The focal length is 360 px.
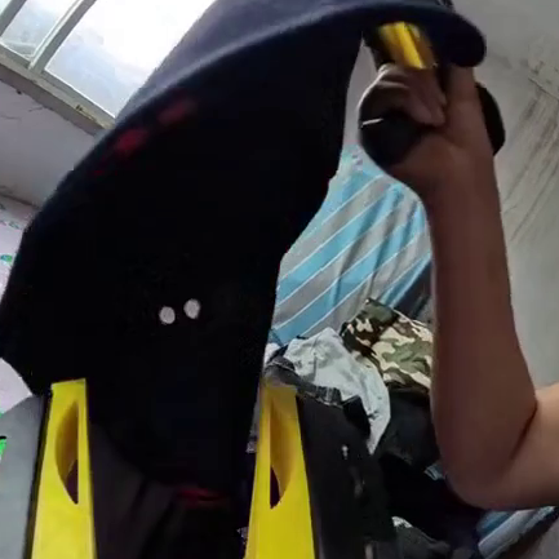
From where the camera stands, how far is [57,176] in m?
1.320

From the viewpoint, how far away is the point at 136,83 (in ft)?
5.142

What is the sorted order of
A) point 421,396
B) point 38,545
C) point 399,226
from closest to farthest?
point 38,545 → point 421,396 → point 399,226

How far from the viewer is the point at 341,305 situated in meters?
1.322

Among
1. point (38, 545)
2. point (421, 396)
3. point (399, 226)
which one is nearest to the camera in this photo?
point (38, 545)

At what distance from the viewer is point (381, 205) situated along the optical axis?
1395 mm

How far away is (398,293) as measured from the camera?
1.286 m

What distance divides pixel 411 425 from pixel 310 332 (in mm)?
531

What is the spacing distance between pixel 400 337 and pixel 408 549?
71.0 centimetres

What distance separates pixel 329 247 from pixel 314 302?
0.707ft

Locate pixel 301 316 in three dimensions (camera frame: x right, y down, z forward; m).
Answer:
(0.081, 0.132, 1.351)

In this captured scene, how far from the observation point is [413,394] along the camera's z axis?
0.962m

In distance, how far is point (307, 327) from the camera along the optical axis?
133.5 centimetres

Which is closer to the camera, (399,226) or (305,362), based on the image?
(305,362)

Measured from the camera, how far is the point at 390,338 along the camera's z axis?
1.177 meters

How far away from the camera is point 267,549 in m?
0.061

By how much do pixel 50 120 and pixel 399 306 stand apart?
1429mm

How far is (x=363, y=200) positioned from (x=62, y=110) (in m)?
1.171

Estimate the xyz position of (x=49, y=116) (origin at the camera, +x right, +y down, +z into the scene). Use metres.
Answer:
(-0.794, -0.680, 1.163)

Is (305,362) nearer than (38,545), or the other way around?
(38,545)

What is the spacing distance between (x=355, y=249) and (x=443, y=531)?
0.941 meters

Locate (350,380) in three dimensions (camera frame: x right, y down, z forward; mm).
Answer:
(195, 252, 947)
